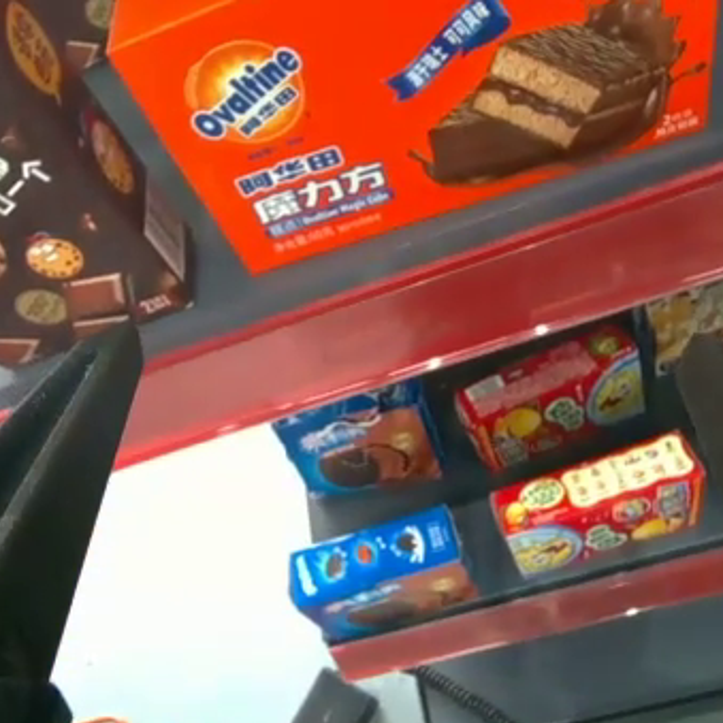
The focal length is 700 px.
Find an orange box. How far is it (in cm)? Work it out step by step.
Pixel: (350, 118)
Edges: (161, 135), (683, 135)
Size in the image = 683 - 161 = 522 px
Physical size ≈ 16.0 cm
Distance = focal length * physical size / size in the image = 700 * 16.0 / 522 = 21.5 cm
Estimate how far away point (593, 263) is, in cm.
22.0
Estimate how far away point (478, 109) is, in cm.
20.5
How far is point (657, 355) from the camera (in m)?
0.534
